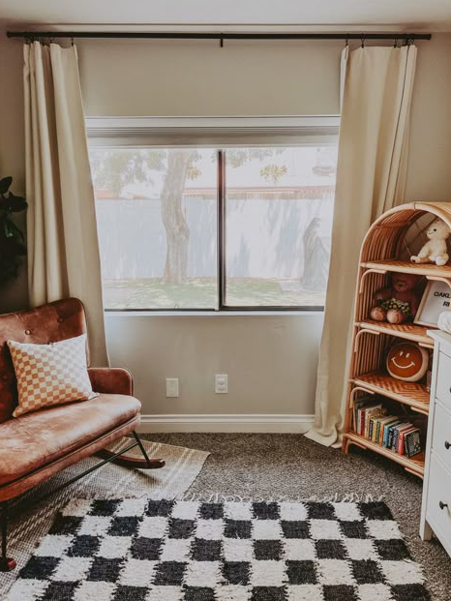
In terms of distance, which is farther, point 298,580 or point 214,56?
point 214,56

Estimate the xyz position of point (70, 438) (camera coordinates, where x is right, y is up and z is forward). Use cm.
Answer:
(-67, -60, 209)

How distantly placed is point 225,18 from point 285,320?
1.68m

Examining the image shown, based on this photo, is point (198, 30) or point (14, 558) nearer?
point (14, 558)

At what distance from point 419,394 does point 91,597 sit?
68.1 inches

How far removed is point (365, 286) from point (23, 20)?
2.29m

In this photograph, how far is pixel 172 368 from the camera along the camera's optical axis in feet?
9.86

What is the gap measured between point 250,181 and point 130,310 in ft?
3.58

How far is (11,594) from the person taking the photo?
5.61ft

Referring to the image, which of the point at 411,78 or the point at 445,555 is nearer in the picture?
the point at 445,555

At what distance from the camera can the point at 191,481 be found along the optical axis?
2458 millimetres

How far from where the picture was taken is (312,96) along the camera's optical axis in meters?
2.72

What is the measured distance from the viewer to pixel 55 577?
179 cm

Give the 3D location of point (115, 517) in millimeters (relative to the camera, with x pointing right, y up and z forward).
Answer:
(-487, -962, 2144)

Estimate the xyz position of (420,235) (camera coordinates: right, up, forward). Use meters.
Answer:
(1.11, 0.37, 2.76)

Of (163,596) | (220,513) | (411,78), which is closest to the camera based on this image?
(163,596)

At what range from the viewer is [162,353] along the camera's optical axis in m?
3.00

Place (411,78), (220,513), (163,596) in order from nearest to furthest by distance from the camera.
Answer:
(163,596) → (220,513) → (411,78)

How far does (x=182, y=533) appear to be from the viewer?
2034mm

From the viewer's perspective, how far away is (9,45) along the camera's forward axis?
268cm

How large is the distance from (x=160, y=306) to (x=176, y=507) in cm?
125

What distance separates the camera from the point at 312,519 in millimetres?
2136

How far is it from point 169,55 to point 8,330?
1.72m
